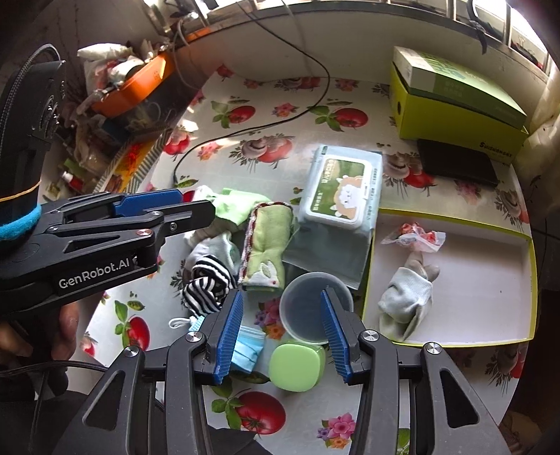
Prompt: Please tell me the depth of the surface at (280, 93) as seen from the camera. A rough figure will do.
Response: approximately 18 inches

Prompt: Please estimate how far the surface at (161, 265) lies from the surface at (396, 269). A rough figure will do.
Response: approximately 14 inches

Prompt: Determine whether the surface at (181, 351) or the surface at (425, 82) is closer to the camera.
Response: the surface at (181, 351)

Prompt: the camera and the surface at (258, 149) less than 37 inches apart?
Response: yes

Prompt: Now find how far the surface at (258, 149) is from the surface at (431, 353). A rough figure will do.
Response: approximately 15 inches

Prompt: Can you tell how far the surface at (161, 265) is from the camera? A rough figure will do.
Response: approximately 13 inches

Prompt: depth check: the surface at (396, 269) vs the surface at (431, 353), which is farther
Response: the surface at (396, 269)

